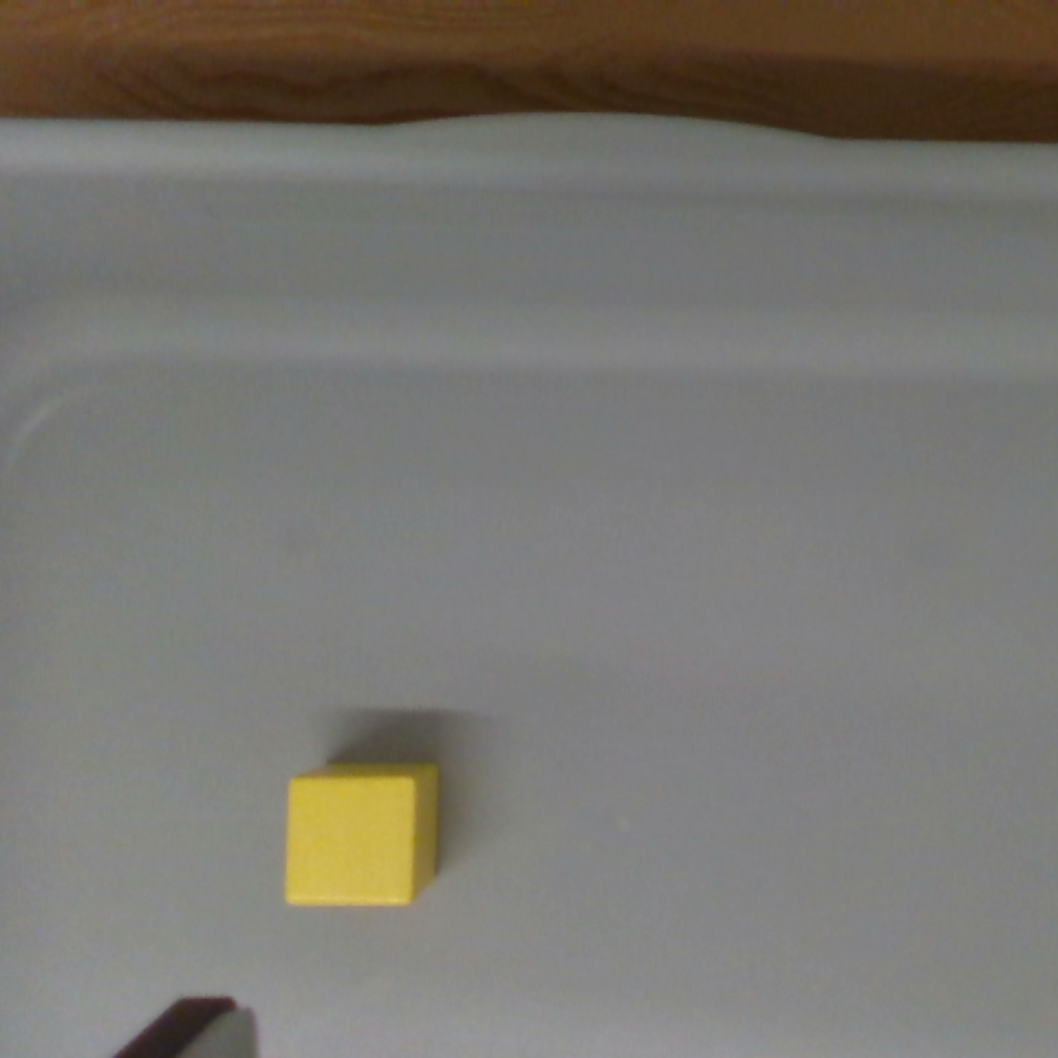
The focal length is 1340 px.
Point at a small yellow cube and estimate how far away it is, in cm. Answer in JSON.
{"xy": [362, 838], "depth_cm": 46.1}
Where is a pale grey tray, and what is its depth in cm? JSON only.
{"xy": [715, 243], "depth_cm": 51.4}
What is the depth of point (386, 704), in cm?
51.3
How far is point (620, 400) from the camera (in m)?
0.52
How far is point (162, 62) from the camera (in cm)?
52.2
